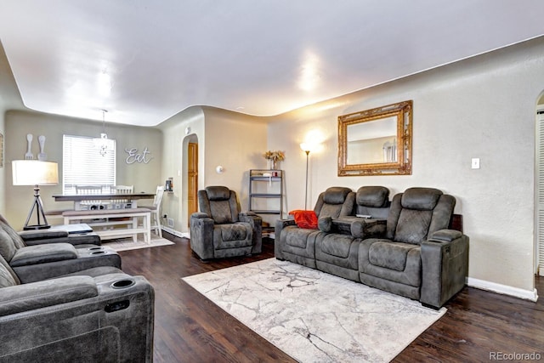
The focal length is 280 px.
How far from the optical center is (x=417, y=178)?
3.77 meters

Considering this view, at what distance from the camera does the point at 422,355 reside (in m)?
1.91

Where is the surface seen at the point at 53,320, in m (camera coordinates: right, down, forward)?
(-0.89, 0.57, 1.16)

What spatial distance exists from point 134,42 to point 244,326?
274 centimetres

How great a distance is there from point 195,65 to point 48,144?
15.1 feet

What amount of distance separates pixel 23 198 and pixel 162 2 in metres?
5.65

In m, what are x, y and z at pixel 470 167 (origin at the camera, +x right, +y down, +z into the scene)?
(2.33, -0.16, 3.32)

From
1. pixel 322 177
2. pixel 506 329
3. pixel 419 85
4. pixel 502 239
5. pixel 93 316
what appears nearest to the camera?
pixel 93 316

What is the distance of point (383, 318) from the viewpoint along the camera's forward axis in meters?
2.43

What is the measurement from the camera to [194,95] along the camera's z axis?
14.2 ft

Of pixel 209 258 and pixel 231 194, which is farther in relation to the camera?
pixel 231 194

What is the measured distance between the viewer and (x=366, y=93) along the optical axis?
160 inches

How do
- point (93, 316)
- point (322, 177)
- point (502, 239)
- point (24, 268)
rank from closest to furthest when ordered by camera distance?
point (93, 316) < point (24, 268) < point (502, 239) < point (322, 177)

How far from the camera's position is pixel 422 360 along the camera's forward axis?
73.5 inches

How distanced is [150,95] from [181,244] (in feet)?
8.81

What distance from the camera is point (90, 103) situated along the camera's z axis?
4758 millimetres

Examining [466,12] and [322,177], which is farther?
[322,177]

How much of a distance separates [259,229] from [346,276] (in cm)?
168

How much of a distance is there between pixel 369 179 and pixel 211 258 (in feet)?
8.60

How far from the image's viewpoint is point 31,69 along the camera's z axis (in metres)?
3.35

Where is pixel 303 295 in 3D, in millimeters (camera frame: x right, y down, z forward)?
(327, 1170, 2908)

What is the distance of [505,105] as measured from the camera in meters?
3.07

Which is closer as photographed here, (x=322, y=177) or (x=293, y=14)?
(x=293, y=14)
